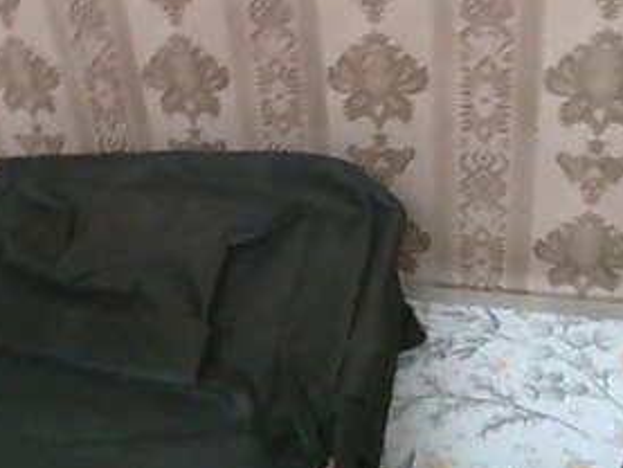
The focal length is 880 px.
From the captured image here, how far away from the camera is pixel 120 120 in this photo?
681 millimetres

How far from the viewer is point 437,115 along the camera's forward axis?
2.038 ft

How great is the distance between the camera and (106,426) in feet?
1.560

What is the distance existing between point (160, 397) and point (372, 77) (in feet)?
0.873

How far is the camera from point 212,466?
46.1cm

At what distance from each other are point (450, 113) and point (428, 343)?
0.159m

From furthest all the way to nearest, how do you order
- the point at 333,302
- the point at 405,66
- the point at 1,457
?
the point at 405,66
the point at 333,302
the point at 1,457

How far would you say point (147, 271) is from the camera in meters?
0.558

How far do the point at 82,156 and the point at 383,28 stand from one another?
0.252 m

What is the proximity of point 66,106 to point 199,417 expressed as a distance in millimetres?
316

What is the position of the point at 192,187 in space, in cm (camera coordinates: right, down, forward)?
(-8.7, -3.4, 63.3)

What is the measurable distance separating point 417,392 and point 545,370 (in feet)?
0.279

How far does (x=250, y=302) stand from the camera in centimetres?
54.5

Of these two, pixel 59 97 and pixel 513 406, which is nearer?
pixel 513 406

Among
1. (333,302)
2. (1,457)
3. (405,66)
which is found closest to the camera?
(1,457)

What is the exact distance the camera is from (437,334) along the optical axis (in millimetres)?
642

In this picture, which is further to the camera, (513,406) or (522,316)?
(522,316)

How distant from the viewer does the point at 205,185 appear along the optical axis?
63.6 cm

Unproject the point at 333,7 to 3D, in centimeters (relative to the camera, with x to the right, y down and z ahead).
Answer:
(1.4, -15.1, 58.9)

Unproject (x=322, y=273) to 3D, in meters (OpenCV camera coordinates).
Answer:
(0.005, 0.024, 0.560)

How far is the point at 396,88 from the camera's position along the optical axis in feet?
2.018

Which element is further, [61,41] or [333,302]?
[61,41]

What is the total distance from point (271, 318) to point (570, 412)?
196 mm
